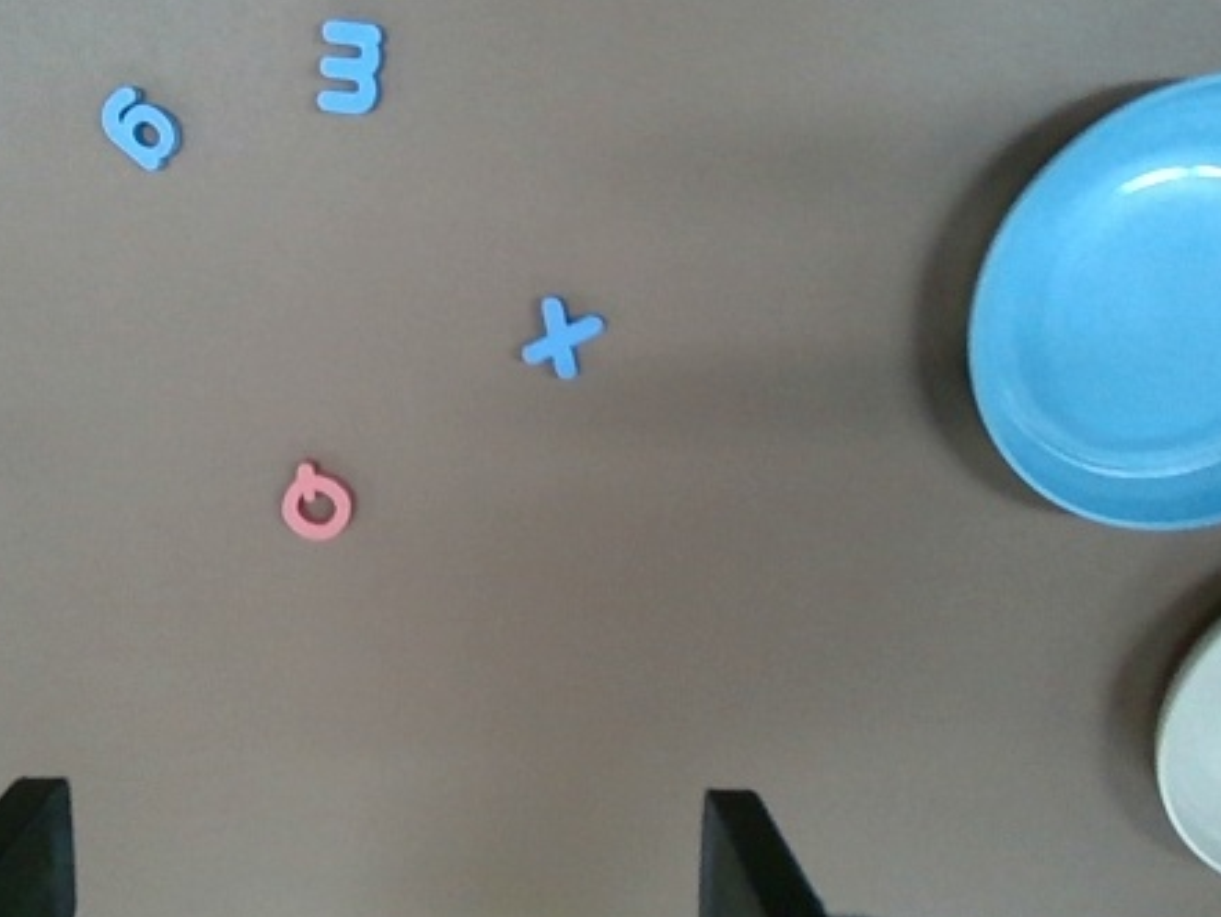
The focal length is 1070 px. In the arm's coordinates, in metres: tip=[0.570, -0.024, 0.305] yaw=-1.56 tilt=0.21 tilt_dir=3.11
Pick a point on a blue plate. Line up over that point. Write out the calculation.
Blue plate: pixel (1150, 319)
Where the gripper would land: (438, 362)
Offset right in the picture: about 0.308 m
Offset up in the picture: about 0.015 m
Picture right, in the arm's axes = (cos(yaw), sin(yaw)) = (cos(-1.56), sin(-1.56)) = (0.011, -1.000)
Picture up, in the arm's axes = (-sin(yaw), cos(yaw)) = (1.000, 0.011)
Move = offset right * picture right + offset up * picture up = 0.308 * (0.011, -1.000) + 0.015 * (1.000, 0.011) = (0.018, -0.308) m
New position = tip + move = (0.570, -0.024) + (0.018, -0.308) = (0.588, -0.332) m
Distance to move = sqrt(0.018^2 + (-0.308)^2) = 0.309 m
Lined up already (within 0.02 m)? 0.309 >= 0.02, so no
